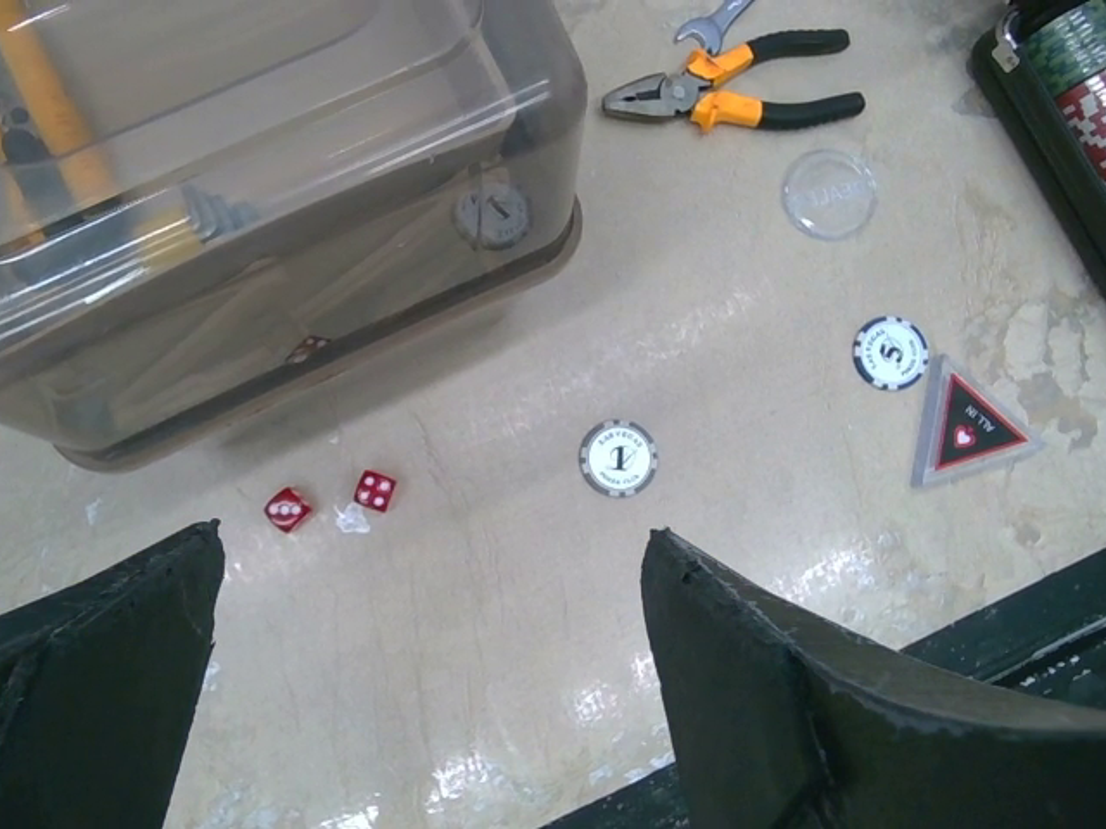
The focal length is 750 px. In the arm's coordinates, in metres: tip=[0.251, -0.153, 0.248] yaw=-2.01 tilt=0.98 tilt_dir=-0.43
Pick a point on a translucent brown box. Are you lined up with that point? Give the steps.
Translucent brown box: pixel (161, 173)
Going straight down, the gripper lands at: (455, 533)
Offset right in the picture ≈ -0.070 m
Offset up in the picture ≈ 0.090 m
Picture right, in the arm's axes = (cos(yaw), sin(yaw)) = (cos(-2.01), sin(-2.01)) = (-0.425, -0.905)
Picture up, in the arm's axes = (-sin(yaw), cos(yaw)) = (0.905, -0.425)
Move = offset right * picture right + offset up * picture up = -0.070 * (-0.425, -0.905) + 0.090 * (0.905, -0.425) = (0.111, 0.025) m
New position = tip + move = (0.251, -0.153) + (0.111, 0.025) = (0.362, -0.128) m
Distance to move = sqrt(0.111^2 + 0.025^2) = 0.114 m
Lined up (within 0.02 m)? 0.114 >= 0.02, so no
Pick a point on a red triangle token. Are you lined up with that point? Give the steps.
Red triangle token: pixel (973, 420)
Going straight down, the gripper lands at: (455, 533)
Offset right in the picture ≈ 0.271 m
Offset up in the picture ≈ 0.060 m
Picture right, in the arm's axes = (cos(yaw), sin(yaw)) = (cos(-2.01), sin(-2.01)) = (-0.425, -0.905)
Picture up, in the arm's axes = (-sin(yaw), cos(yaw)) = (0.905, -0.425)
Move = offset right * picture right + offset up * picture up = 0.271 * (-0.425, -0.905) + 0.060 * (0.905, -0.425) = (-0.061, -0.271) m
New position = tip + move = (0.251, -0.153) + (-0.061, -0.271) = (0.190, -0.424) m
Distance to move = sqrt((-0.061)^2 + (-0.271)^2) = 0.278 m
Lined up (within 0.02 m)? 0.278 >= 0.02, so no
